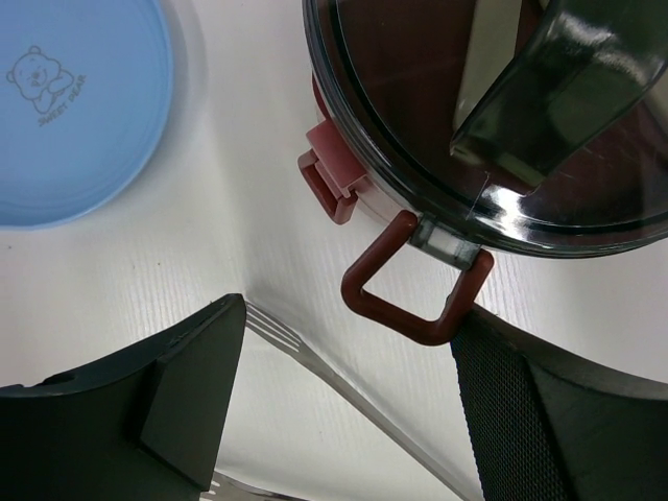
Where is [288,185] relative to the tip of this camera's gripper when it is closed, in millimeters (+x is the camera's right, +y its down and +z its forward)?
(-36, -64, 130)

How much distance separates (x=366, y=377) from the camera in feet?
0.944

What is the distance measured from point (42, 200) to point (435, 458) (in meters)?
0.326

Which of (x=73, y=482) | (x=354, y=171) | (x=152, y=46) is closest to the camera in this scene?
(x=73, y=482)

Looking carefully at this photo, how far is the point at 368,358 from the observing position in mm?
287

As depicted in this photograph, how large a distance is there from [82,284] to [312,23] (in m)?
0.260

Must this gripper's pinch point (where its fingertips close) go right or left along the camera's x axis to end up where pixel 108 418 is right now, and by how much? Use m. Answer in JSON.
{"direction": "left", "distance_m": 0.039}

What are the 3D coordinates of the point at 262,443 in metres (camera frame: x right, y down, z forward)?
(-0.055, 0.137, 0.289)

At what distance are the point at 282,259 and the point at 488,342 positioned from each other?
196 millimetres

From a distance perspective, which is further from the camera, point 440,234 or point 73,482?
point 440,234

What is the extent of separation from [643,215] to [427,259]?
17.5cm

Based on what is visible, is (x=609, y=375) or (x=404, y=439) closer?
(x=609, y=375)

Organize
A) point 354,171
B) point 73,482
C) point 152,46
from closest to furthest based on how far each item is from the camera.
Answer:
point 73,482 < point 354,171 < point 152,46

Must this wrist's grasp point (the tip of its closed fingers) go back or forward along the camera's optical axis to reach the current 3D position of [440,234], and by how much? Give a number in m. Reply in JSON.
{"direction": "back", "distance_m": 0.040}

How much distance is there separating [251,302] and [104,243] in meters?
0.109

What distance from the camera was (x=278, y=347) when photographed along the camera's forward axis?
285 mm

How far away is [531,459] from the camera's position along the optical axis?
0.080 meters

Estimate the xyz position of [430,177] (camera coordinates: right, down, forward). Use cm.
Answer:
(2.3, -1.8, 10.2)

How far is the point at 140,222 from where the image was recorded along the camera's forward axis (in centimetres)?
27.9

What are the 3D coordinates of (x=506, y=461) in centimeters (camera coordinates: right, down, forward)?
(3.8, 4.8, 9.2)

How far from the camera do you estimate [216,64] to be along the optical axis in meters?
0.274

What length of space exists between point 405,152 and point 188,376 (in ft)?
0.251

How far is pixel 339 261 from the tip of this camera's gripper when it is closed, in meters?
0.134

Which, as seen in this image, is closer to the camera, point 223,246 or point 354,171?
point 354,171

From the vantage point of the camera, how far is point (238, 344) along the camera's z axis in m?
0.143

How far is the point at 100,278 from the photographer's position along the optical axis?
0.281 metres

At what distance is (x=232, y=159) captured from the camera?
0.911 feet
